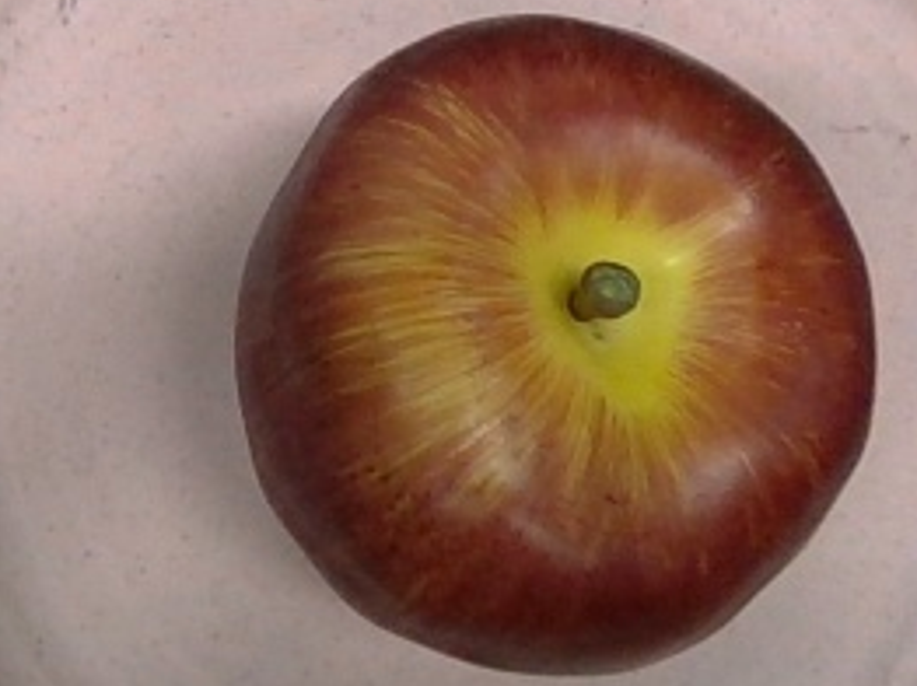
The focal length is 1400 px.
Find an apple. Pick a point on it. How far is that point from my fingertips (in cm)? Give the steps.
Where the fingertips would meet: pixel (443, 442), depth ≈ 10.2 cm
Apple: pixel (558, 306), depth ≈ 14.9 cm
Forward = object depth − fingertip depth = 14.9 − 10.2 = 4.7 cm
Right of the fingertips ≈ 1.7 cm
Down from the fingertips ≈ -0.6 cm
Distance = √(forward² + right² + down²) = √(4.7² + 1.7² + (-0.6)²) = 5.0 cm
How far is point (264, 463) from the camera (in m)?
0.17
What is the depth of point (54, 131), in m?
0.23
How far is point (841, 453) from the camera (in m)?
0.15
